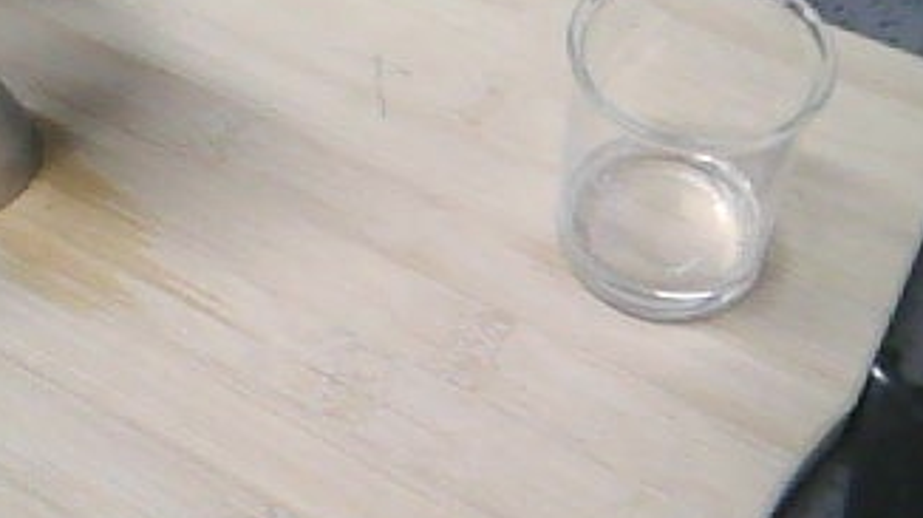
Query: The gripper tips — how far from the faint yellowish stain located at (94,233) in cm?
Result: about 19.8cm
